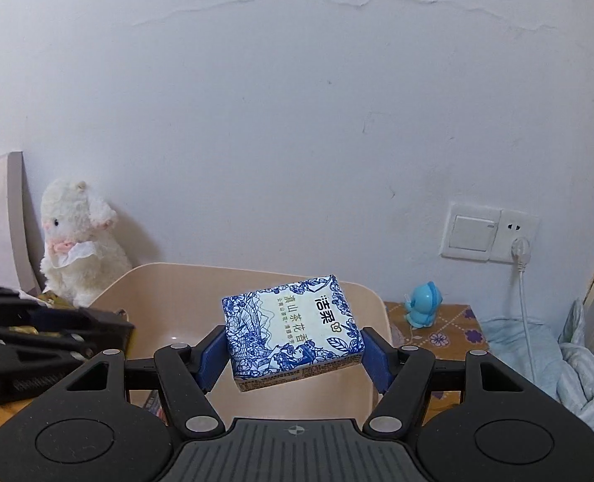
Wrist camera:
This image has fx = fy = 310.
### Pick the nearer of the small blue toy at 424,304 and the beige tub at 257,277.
The beige tub is nearer.

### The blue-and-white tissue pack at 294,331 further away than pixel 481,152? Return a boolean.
False

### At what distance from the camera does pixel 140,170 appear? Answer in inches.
The camera is 17.3 in from pixel 140,170.

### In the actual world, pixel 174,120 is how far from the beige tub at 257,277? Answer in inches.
Estimated: 10.2 in.

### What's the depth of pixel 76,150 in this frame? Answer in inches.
Somewhere near 17.0 in.

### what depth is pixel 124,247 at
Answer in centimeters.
It's roughly 50.4 cm from the lens.

